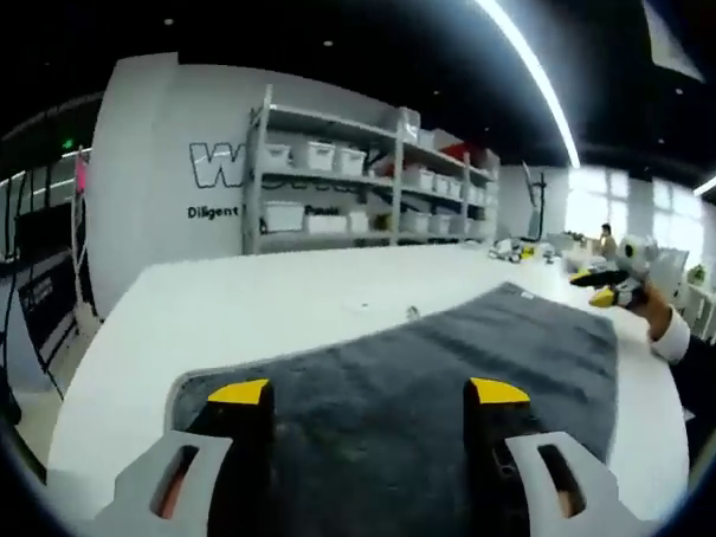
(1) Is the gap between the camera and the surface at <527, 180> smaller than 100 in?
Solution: yes
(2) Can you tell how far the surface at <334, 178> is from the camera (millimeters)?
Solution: 2186
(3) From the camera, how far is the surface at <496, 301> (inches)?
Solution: 19.0
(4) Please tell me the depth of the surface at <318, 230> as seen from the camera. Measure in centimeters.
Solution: 253.9
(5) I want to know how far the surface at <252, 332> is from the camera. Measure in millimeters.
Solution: 330
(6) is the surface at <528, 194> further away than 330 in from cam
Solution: no
